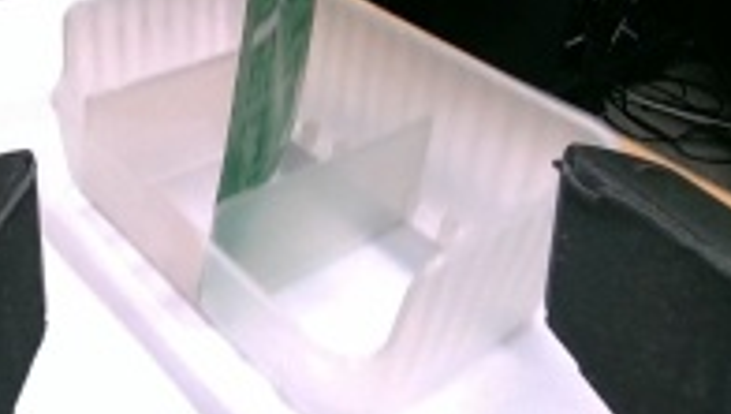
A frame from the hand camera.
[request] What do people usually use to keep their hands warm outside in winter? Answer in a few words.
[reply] Gloves or mittens
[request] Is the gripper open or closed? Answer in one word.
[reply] Open
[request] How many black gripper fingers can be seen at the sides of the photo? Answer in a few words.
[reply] Two fingers
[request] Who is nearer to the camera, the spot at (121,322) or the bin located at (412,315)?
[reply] the bin located at (412,315)
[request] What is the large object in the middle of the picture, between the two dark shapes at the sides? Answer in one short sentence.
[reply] It is a translucent plastic bin with dividers inside.
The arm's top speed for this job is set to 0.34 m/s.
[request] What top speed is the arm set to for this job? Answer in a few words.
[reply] 0.34 m/s
